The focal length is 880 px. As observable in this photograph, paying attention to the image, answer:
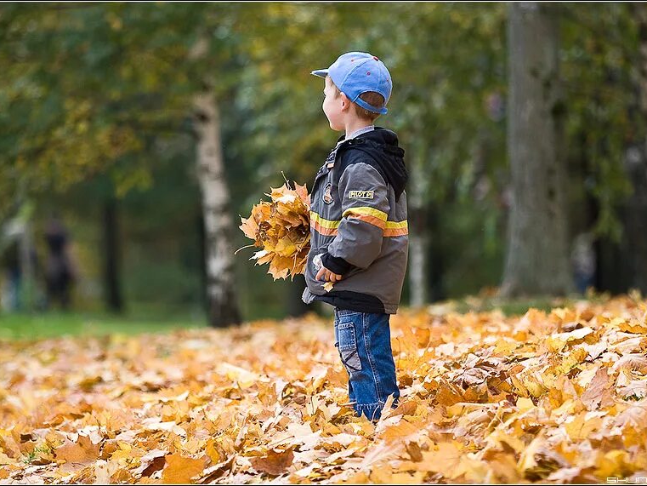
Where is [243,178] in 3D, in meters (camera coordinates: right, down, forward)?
(-1.97, -1.59, 21.62)

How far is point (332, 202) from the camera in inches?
150

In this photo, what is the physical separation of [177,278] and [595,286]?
52.4ft

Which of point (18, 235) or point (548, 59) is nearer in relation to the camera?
point (548, 59)

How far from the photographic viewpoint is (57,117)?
10.5m

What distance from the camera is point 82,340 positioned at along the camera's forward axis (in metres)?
11.3

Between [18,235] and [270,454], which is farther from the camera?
[18,235]

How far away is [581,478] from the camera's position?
110 inches

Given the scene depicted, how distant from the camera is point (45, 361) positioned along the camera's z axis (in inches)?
363

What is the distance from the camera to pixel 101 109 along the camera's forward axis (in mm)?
11019

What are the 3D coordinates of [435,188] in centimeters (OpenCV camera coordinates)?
(168, -81, 1311)

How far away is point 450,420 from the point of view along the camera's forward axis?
3553 mm

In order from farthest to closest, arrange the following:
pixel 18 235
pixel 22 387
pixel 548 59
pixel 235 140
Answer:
pixel 18 235, pixel 235 140, pixel 548 59, pixel 22 387

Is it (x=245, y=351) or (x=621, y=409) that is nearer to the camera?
(x=621, y=409)

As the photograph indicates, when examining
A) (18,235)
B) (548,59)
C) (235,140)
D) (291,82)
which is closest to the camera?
(548,59)

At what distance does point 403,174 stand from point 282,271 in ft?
2.52

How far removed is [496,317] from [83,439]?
11.7 ft

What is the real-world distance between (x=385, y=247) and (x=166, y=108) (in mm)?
8306

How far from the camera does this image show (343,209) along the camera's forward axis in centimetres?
368

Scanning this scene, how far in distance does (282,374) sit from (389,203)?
185cm

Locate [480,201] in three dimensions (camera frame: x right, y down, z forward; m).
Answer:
(2.91, -0.77, 16.23)

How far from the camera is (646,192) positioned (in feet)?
38.0

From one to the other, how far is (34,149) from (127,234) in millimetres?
18665
